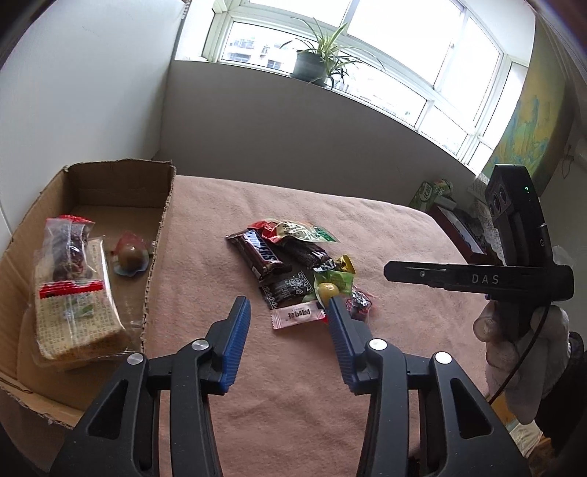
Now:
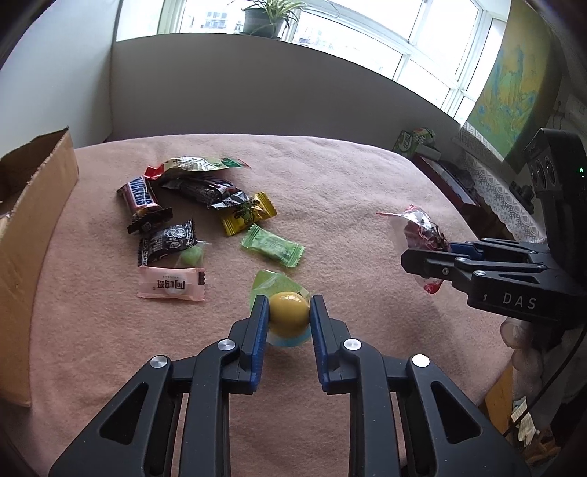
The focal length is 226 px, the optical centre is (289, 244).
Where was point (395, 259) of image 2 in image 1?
[425, 307]
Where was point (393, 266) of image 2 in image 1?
[424, 312]
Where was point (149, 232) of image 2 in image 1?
[269, 280]
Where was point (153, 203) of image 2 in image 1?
[277, 259]
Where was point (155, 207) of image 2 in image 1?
[280, 264]
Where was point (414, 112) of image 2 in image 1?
[436, 165]
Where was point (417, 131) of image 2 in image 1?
[437, 183]
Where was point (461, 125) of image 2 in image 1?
[476, 175]
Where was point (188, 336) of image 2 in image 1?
[314, 358]
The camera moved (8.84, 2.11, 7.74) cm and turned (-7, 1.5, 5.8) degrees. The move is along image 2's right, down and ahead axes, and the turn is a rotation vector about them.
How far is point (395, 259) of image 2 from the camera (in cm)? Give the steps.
Same point in image 1: (425, 307)
Lens distortion: too large to triangulate
Depth by eye ~ 20.8 cm
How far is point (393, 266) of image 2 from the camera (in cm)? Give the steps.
Same point in image 1: (424, 312)
Lens distortion: too large to triangulate
Depth by eye ~ 20.1 cm
